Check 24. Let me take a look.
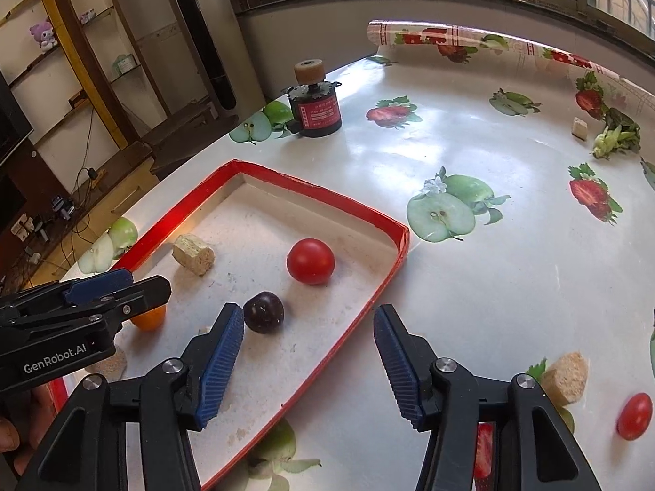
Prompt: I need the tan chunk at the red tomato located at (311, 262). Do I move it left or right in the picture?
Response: right

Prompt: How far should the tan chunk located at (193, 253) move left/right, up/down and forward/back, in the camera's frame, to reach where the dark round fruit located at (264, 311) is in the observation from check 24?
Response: right by 65 millimetres / down by 33 millimetres / back by 46 millimetres

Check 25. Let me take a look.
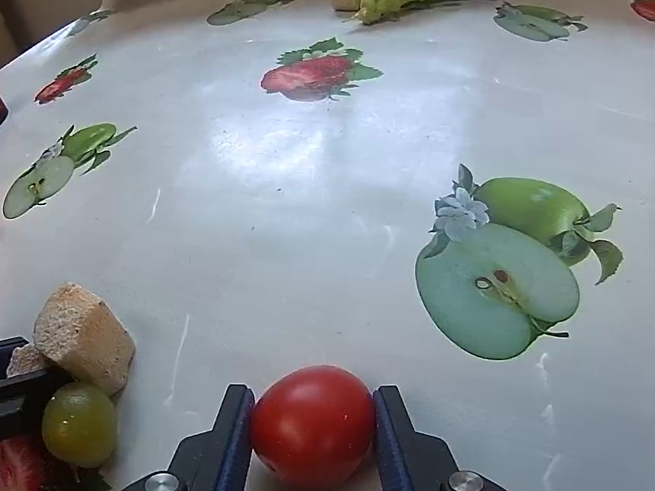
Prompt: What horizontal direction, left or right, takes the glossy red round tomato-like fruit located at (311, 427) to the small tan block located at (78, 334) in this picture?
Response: left

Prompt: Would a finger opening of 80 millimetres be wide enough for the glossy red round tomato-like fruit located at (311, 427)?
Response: yes

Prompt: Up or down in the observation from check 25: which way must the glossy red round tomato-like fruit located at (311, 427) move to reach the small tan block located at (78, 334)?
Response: up

